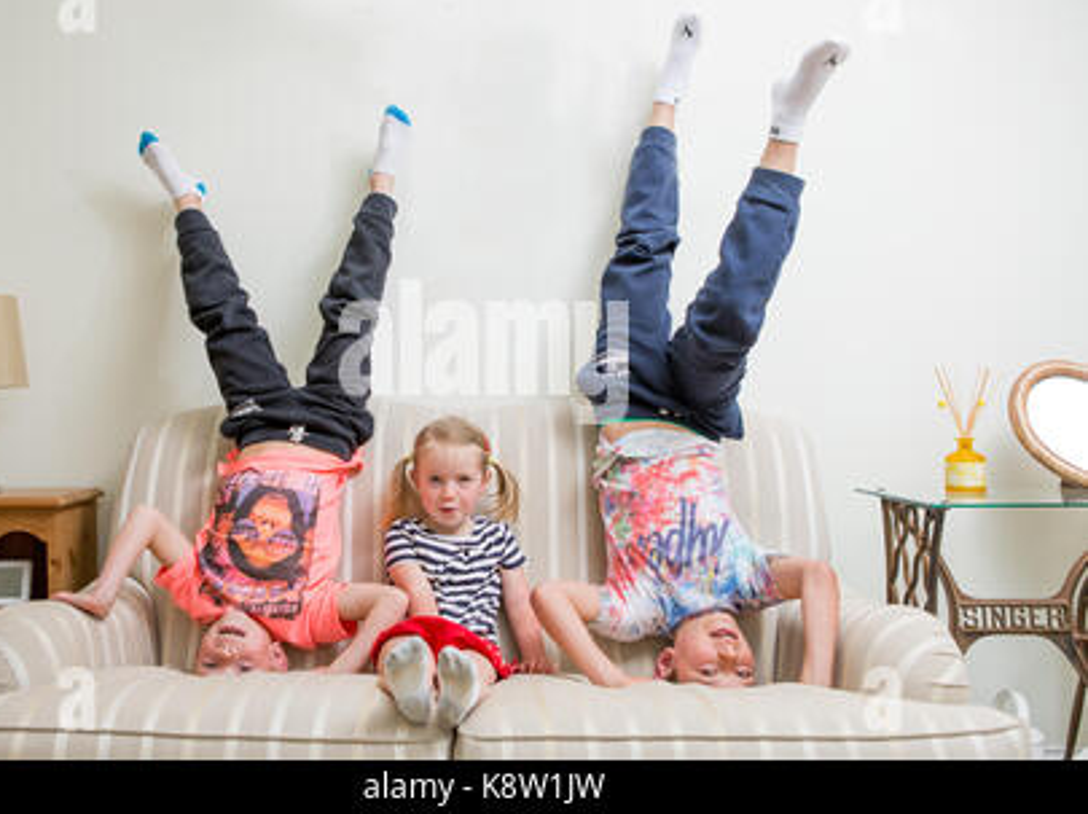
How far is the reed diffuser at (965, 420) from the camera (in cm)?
207.2
